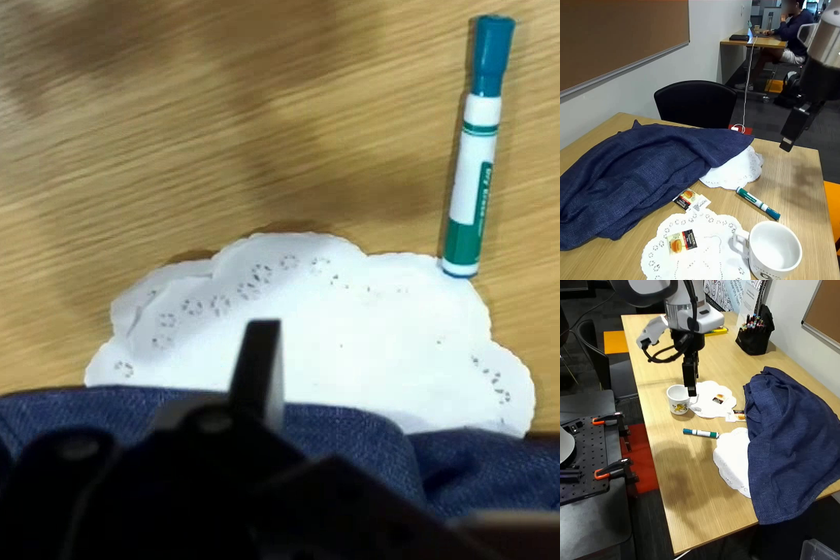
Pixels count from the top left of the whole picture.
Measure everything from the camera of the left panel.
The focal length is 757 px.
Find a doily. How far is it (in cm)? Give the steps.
Pixel: (346, 322)
Endpoints: (118, 296), (516, 355)
Size in pixels = √((516 - 118)² + (355 - 296)²) = 402 px
True size ≈ 22.8 cm
Distance from the camera = focal length · true size / size in pixels = 757 · 22.8 / 402 = 42.9 cm
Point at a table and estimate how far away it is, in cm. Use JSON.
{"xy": [38, 199], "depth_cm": 40.1}
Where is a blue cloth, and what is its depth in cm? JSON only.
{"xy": [553, 470], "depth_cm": 45.0}
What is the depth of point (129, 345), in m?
0.444
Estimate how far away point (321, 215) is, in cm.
39.8
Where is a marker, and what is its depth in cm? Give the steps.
Pixel: (474, 158)
Endpoints: (458, 277), (496, 16)
Size in pixels = √((496 - 458)² + (277 - 16)²) = 264 px
True size ≈ 12.9 cm
Distance from the camera = focal length · true size / size in pixels = 757 · 12.9 / 264 = 37.0 cm
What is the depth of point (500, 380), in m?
0.444
